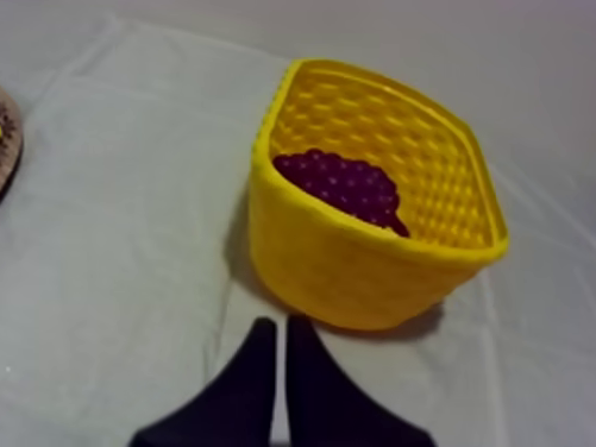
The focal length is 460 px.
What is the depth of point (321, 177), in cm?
37.2
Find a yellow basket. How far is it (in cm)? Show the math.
Location: (357, 275)
Edges: (254, 152), (490, 262)
Size in the image = √((490 − 254)² + (262 − 152)²) = 260 px
Actual size ≈ 15.5 cm
Distance = focal length × actual size ÷ size in the image = 460 × 15.5 ÷ 260 = 27.4 cm
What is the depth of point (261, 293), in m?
0.330
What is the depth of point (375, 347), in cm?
32.4
